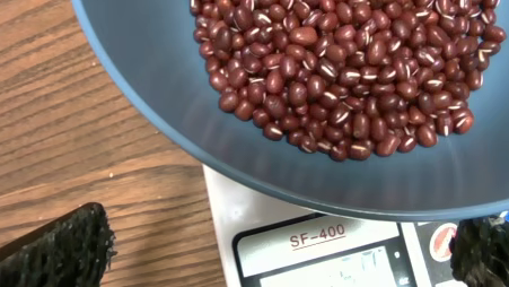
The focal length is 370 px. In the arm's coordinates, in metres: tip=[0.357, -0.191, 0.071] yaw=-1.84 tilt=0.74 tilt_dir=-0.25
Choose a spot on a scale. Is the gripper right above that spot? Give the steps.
Scale: at (297, 252)
Going straight down, the gripper lands at: (289, 217)
Gap right in the image ≈ 0.004 m
Gap up in the image ≈ -0.013 m
Image right, in the arm's axes = (cos(yaw), sin(yaw)) = (cos(-1.84), sin(-1.84)) = (-0.266, -0.964)
Image up, in the arm's axes = (-sin(yaw), cos(yaw)) = (0.964, -0.266)
Move = gap right × image right + gap up × image up = 0.004 × (-0.266, -0.964) + (-0.013) × (0.964, -0.266) = (-0.014, 0.000) m
Target = tip + move = (0.357, -0.191) + (-0.014, 0.000) = (0.343, -0.191) m
Distance to move = √((-0.014)² + 0.000²) = 0.014 m
Lined up (within 0.02 m)? 0.014 < 0.02, so yes
